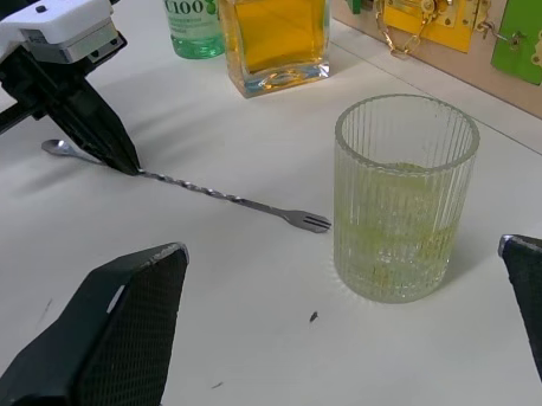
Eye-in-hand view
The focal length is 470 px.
i need the depth for the surface at (369, 278)
(in cm)
Answer: around 24.7 centimeters
does the camera sit more than 60 centimeters from the surface at (283, 179)
Yes or no?
Answer: no
From the camera, how far is the surface at (363, 149) (cm)?
Answer: around 25.0 centimeters
Of the surface at (226, 13) and the surface at (1, 192), which sits deeper in the scene?
Answer: the surface at (226, 13)
If I'm looking through this camera, how far away is the surface at (259, 401) (cm)?
Answer: around 21.8 centimeters
